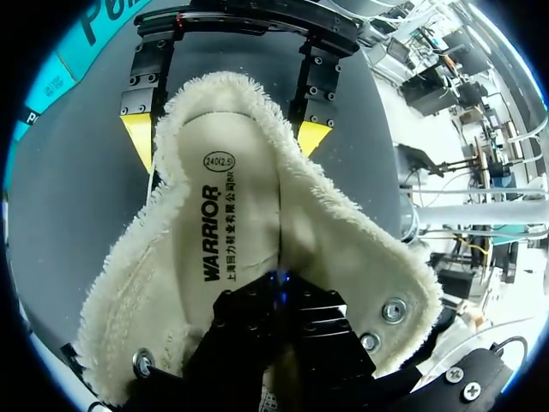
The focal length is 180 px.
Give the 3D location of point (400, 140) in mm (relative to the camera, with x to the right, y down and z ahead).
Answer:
(1017, -598, 1200)

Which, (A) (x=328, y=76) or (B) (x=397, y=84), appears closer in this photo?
(A) (x=328, y=76)

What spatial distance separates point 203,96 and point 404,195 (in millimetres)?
887

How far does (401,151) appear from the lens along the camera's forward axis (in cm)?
72.8

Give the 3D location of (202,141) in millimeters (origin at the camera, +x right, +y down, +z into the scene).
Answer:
(-41, -37, 85)

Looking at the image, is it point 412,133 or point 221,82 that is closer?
point 221,82

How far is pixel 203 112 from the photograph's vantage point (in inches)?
3.22

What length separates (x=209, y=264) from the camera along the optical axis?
0.093m

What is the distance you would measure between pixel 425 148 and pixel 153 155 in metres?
2.146

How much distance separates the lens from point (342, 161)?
5.59 inches

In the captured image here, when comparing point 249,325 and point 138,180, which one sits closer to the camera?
point 249,325

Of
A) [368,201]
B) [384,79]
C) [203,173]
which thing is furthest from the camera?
[384,79]

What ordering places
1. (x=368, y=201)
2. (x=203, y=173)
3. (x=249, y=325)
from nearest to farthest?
(x=249, y=325), (x=203, y=173), (x=368, y=201)

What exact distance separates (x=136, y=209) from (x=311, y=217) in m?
0.113

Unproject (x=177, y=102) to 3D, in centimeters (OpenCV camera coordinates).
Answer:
(-4.8, -5.1, 6.4)

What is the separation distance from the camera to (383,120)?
165 mm

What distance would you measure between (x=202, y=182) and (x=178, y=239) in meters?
0.033

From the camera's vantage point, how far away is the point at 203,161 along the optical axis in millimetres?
87

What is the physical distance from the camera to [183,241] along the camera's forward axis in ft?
0.284

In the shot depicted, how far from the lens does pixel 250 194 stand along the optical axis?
3.79 inches

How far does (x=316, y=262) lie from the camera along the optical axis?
3.60 inches

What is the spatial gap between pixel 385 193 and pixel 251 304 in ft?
0.507

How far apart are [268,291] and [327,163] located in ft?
0.339
